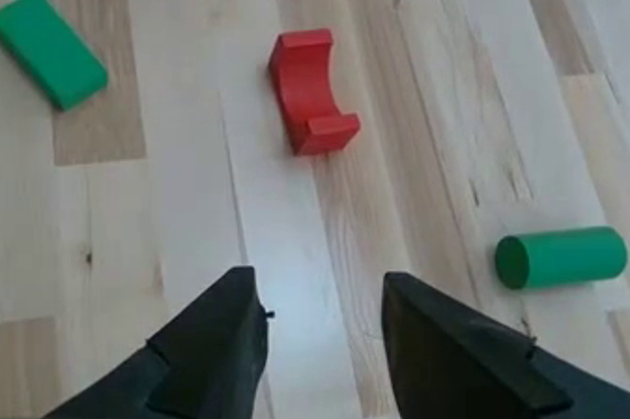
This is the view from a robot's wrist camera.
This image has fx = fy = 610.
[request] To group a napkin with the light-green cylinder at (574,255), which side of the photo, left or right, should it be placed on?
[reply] right
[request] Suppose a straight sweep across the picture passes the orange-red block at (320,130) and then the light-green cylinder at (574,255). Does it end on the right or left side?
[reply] right
